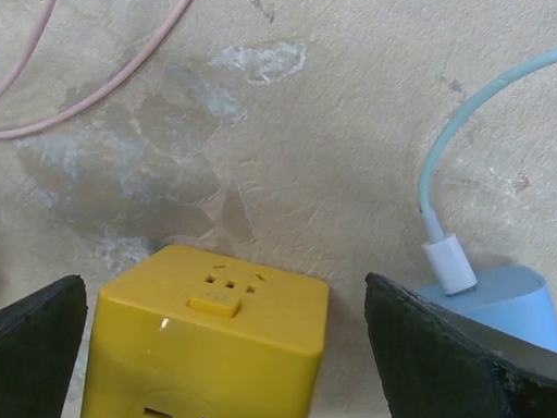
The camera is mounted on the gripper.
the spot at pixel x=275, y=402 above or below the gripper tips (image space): Below
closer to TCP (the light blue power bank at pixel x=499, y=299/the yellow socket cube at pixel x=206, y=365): The yellow socket cube
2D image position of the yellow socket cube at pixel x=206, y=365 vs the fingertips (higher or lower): Lower
